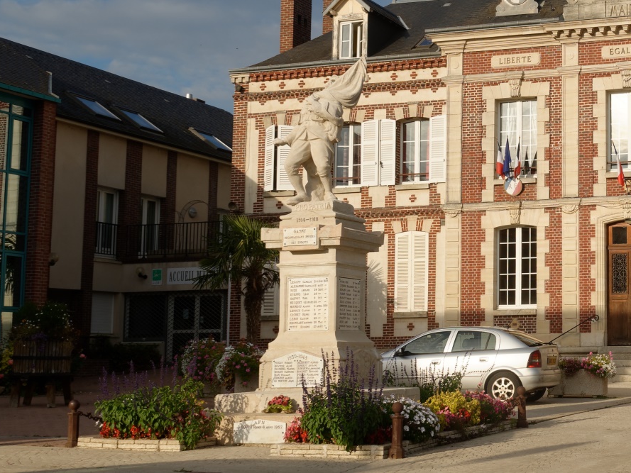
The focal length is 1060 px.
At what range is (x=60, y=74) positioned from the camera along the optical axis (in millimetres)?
32327

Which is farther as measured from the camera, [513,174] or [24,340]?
[513,174]

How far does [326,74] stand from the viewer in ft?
91.0

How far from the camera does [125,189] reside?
30.9 m

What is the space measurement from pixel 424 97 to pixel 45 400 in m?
12.3

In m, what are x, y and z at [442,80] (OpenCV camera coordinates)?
(3.14, -3.86, 26.16)

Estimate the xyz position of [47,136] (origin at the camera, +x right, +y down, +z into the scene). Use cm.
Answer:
(-639, -238, 2514)

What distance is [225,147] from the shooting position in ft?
116

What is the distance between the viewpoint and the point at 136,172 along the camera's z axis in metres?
31.3

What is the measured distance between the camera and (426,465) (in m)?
10.3

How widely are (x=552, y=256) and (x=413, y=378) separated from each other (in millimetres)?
9375

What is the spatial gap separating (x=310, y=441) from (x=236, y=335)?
16.5 metres

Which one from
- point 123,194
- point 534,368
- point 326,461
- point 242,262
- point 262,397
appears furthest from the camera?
point 123,194

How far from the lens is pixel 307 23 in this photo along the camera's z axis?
31624mm

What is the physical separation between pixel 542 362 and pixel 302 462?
7692 mm

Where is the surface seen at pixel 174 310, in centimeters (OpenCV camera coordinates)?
(-407, 215, 3043)

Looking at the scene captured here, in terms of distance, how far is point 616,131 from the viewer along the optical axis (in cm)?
2456

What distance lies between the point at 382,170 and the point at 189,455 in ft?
53.2

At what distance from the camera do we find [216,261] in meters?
24.4

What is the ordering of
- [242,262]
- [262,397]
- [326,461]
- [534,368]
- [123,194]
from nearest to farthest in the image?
[326,461]
[262,397]
[534,368]
[242,262]
[123,194]

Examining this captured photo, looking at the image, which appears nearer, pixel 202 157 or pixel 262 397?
pixel 262 397

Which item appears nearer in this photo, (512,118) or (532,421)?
(532,421)

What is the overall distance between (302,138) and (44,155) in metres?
12.7
